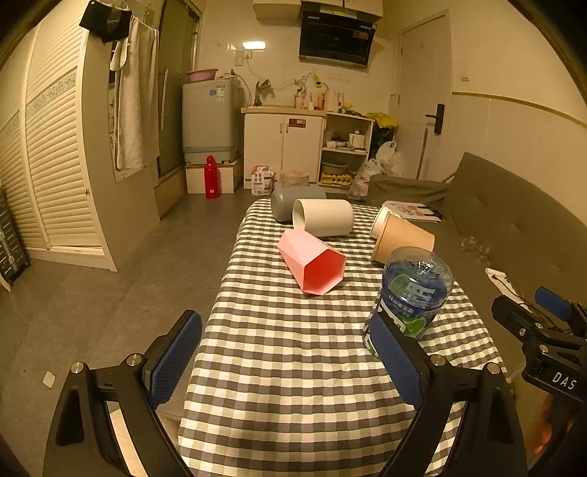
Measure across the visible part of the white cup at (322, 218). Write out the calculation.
Real size: about 11.5 cm
Endpoints: (292, 218), (354, 218)
Size in pixels = 354 - 292 = 62 px
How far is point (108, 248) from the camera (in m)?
0.912
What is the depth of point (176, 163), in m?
1.728
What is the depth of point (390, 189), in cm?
115.4
